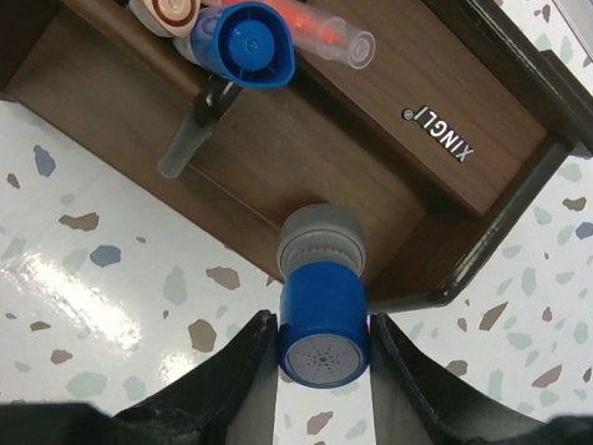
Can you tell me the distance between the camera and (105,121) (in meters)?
0.223

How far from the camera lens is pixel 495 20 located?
0.149 m

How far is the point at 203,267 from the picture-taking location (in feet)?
0.940

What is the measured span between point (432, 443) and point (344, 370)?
0.083 metres

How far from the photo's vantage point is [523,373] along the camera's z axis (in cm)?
34.2

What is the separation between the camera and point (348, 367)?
135 mm

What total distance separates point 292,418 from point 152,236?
0.477 ft

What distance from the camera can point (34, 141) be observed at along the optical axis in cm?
26.1

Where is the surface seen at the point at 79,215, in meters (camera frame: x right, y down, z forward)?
(-0.116, -0.004, 0.269)

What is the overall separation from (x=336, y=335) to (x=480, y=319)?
0.768ft

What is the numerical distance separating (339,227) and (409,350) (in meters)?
0.063

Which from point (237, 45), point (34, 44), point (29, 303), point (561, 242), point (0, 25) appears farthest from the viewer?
point (561, 242)

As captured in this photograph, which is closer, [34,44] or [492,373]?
[34,44]

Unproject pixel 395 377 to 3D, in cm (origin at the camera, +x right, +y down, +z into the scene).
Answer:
(1.8, 2.9, 8.8)

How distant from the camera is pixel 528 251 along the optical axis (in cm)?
32.8

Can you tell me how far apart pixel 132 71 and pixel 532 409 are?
1.139 ft

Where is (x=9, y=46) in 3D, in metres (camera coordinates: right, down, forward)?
(-0.106, -0.065, 0.193)

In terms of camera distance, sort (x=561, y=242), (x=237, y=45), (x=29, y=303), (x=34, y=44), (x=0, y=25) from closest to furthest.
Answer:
(x=237, y=45)
(x=0, y=25)
(x=34, y=44)
(x=29, y=303)
(x=561, y=242)

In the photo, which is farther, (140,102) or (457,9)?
(140,102)

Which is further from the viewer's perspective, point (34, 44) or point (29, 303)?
point (29, 303)

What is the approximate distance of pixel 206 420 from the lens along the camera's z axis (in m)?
0.065

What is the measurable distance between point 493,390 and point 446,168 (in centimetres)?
24.0

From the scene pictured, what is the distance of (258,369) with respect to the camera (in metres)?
0.096
